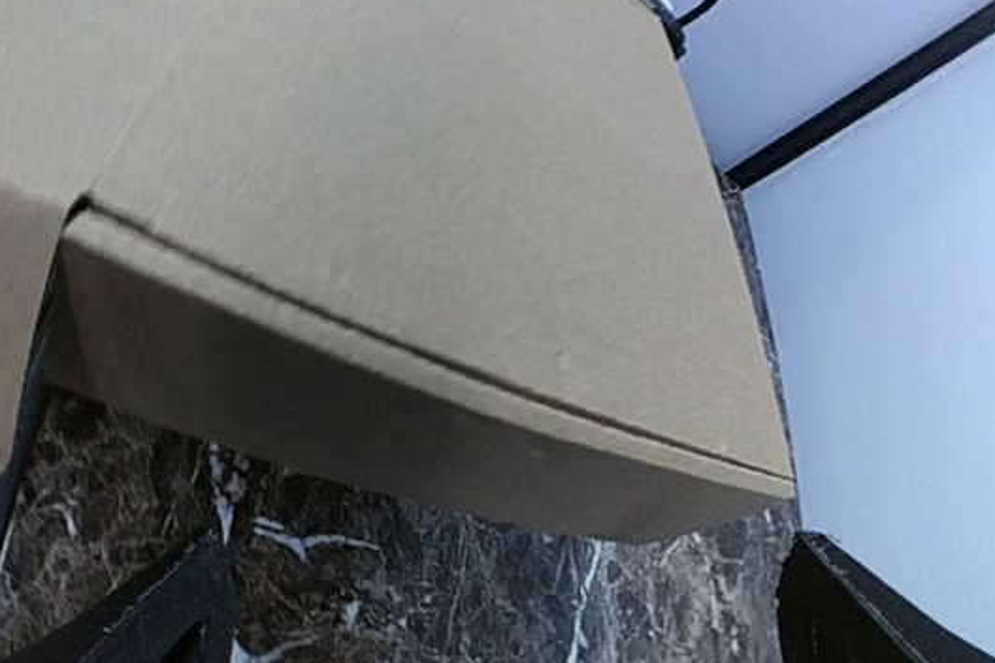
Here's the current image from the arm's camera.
How much up or down, in gripper terms, separates the jaws' aim from the box at pixel (x=357, y=117)?
[a] up by 57 mm [b] down by 57 mm
Answer: a
Give me the range from the camera to the box at pixel (x=357, y=117).
[a] 28 mm [b] 126 mm [c] 77 mm [d] 47 mm
Answer: b
Check: the box at pixel (x=357, y=117) lies to the left of the end effector?
[a] Yes [b] No
Answer: a
